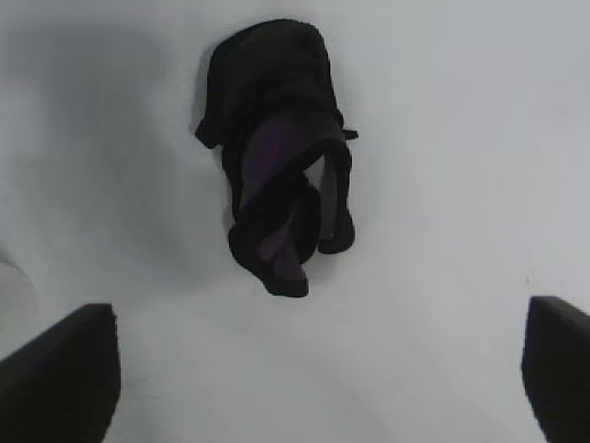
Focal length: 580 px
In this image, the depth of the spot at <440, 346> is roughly 29.8 centimetres.
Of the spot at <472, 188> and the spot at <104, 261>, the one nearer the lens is the spot at <472, 188>.
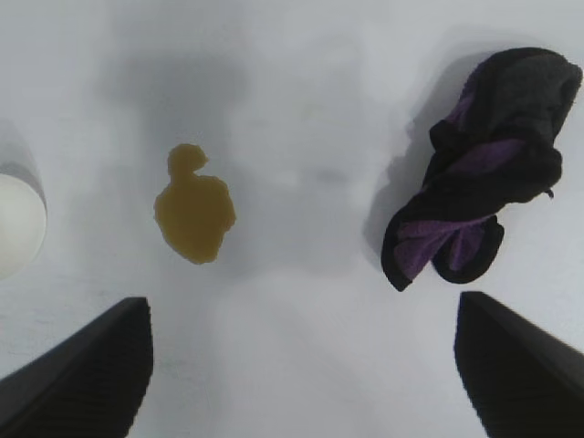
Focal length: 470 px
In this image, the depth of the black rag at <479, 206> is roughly 22.3 centimetres.
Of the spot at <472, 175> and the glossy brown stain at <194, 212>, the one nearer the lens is the spot at <472, 175>.
